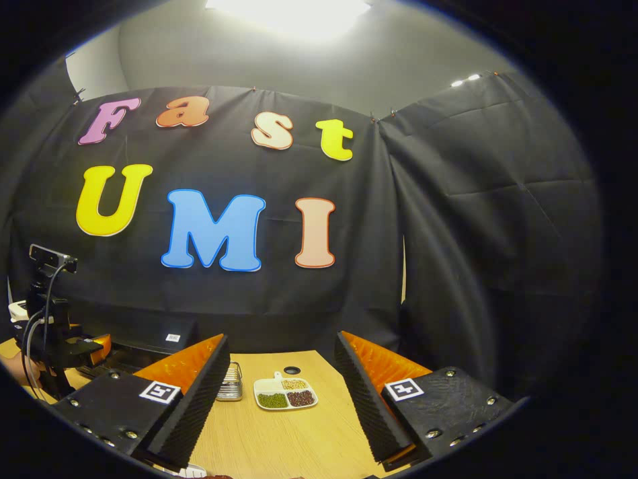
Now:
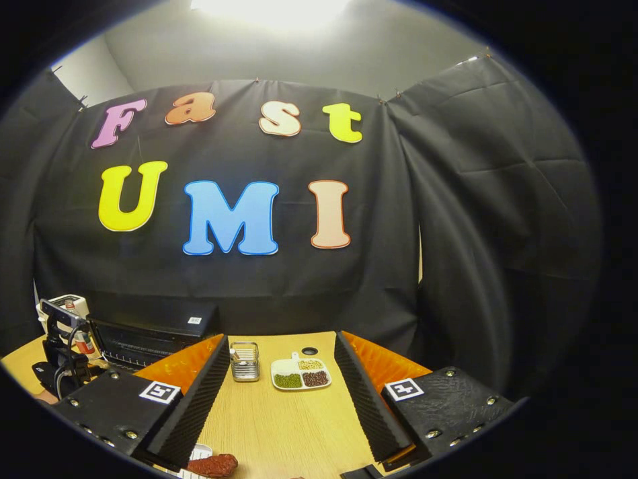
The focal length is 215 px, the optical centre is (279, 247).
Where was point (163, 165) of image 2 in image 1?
[148, 169]
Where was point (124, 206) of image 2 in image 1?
[103, 209]
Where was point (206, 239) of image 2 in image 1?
[187, 251]
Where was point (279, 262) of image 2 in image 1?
[261, 279]
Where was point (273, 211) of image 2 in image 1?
[258, 226]
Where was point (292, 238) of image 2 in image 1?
[275, 255]
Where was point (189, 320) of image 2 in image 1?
[166, 337]
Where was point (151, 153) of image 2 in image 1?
[137, 155]
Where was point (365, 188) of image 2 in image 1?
[352, 207]
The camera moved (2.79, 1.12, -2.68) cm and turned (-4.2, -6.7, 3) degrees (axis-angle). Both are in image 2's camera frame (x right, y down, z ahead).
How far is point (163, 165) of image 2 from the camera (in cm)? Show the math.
Same point in image 1: (148, 169)
Lens distortion: too large to triangulate
Depth by eye ≈ 69.4 cm
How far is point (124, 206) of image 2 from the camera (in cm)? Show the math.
Same point in image 1: (103, 209)
Lens distortion: too large to triangulate
Depth by eye ≈ 66.7 cm
